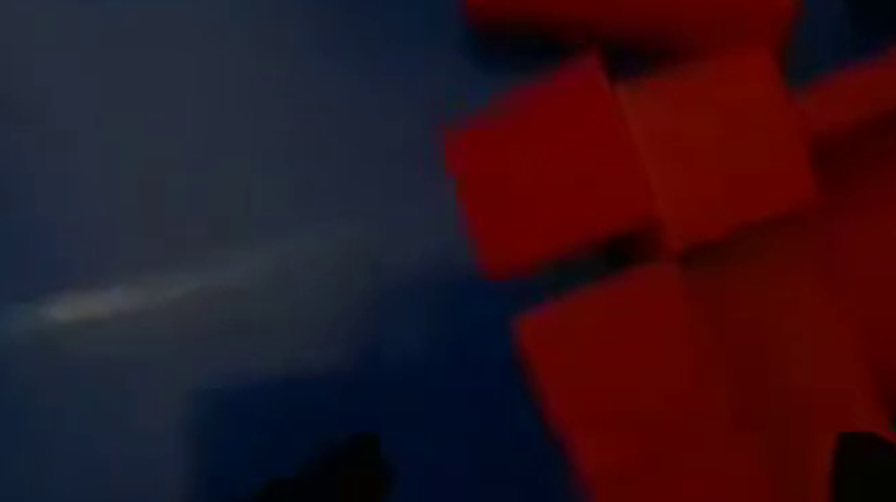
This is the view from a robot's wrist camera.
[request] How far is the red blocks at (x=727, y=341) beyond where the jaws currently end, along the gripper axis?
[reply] approx. 0.054m
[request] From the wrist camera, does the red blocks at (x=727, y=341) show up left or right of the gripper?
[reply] right
